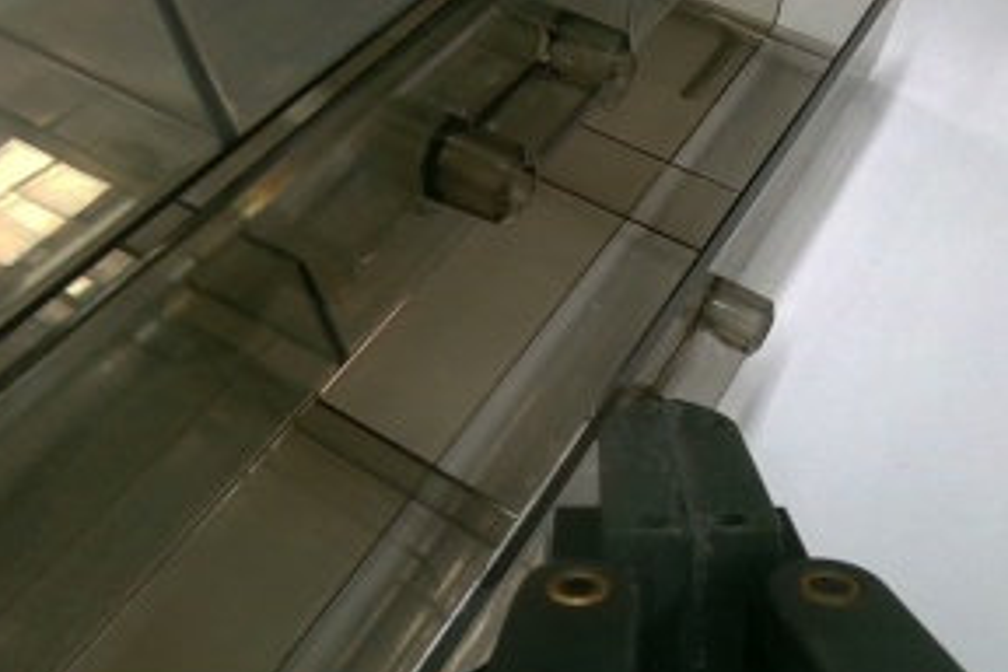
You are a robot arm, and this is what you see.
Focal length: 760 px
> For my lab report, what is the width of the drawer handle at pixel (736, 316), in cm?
To grasp the drawer handle at pixel (736, 316), the gripper must open about 1.1 centimeters.
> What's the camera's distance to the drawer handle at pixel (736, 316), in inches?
From the viewpoint of this photo, the drawer handle at pixel (736, 316) is 4.6 inches away.
